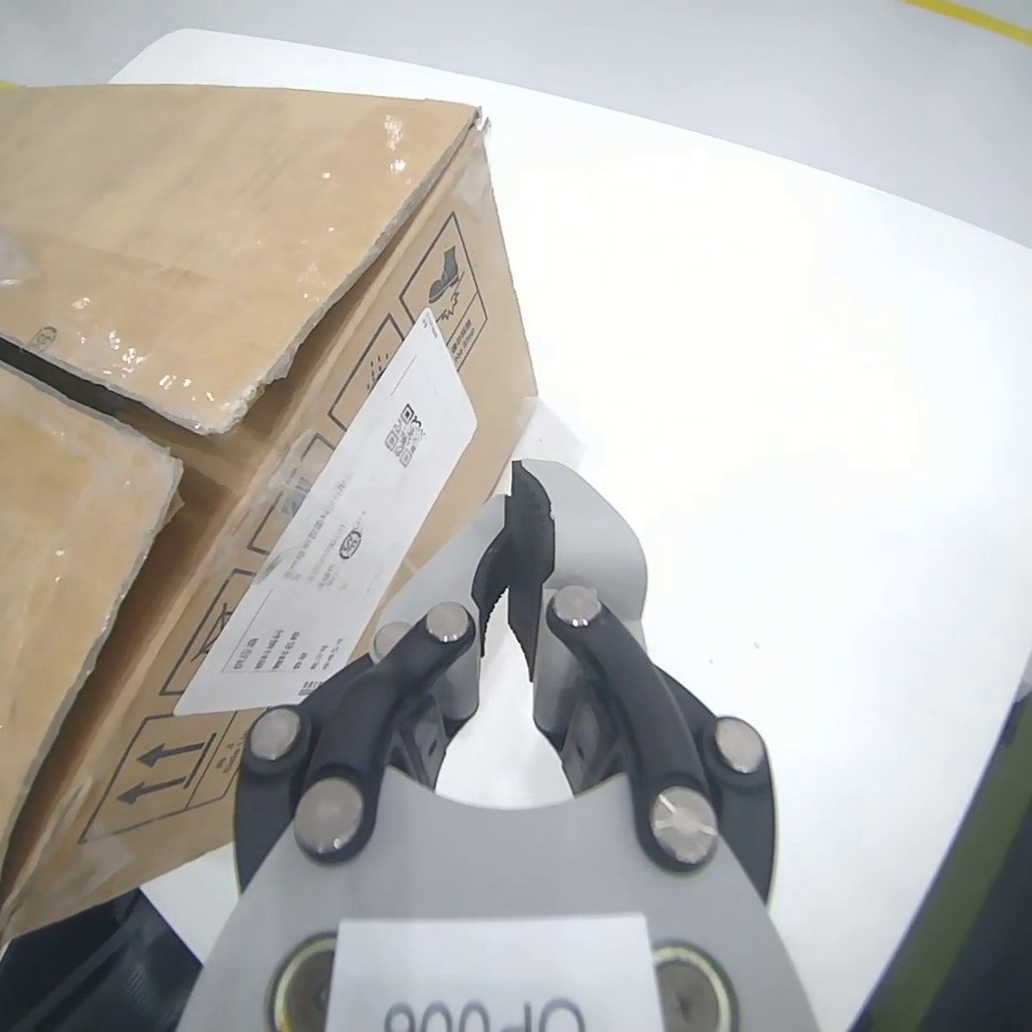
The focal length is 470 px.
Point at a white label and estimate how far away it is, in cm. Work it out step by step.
Pixel: (341, 517)
Opposite edges: (240, 710), (457, 371)
Span in the image = √((457 - 240)² + (710 - 371)²) = 403 px
Actual span ≈ 12.9 cm
Depth = focal length × actual span / span in the image = 470 × 12.9 / 403 = 15.0 cm
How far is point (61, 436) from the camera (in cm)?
11.6
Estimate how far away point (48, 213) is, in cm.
15.2
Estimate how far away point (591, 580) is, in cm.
8.6
